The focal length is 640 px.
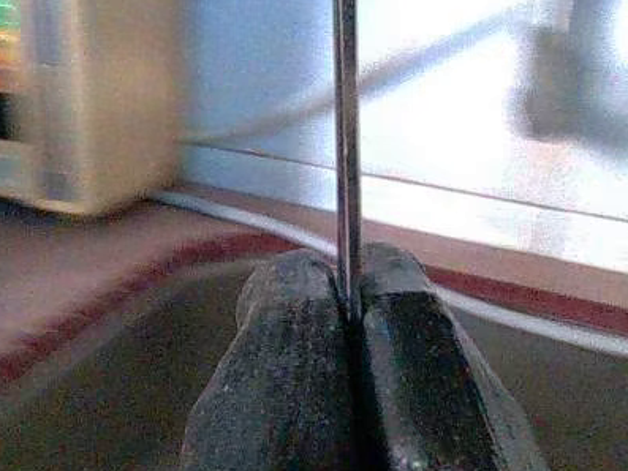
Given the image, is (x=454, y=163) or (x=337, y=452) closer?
(x=337, y=452)

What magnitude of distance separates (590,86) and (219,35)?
0.932ft

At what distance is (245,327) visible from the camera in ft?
0.243

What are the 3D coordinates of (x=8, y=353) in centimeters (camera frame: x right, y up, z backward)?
(-15.3, -5.9, -30.7)

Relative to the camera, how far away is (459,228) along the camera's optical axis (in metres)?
0.502

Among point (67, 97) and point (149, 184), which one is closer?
point (67, 97)

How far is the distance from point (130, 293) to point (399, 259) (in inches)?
12.79

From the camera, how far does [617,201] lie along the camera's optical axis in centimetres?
46.2

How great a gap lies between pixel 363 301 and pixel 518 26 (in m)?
0.417

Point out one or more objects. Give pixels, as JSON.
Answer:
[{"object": "thin metal rod", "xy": [340, 65]}]

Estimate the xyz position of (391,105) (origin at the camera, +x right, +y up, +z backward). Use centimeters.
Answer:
(5.8, 10.0, -49.1)

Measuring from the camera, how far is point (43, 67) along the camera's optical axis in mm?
385

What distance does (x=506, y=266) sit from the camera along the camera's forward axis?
1.524ft

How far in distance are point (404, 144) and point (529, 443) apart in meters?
0.446

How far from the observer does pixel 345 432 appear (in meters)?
0.064

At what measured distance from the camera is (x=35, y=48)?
1.253 ft

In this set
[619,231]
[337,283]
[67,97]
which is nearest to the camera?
[337,283]

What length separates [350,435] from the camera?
0.214ft
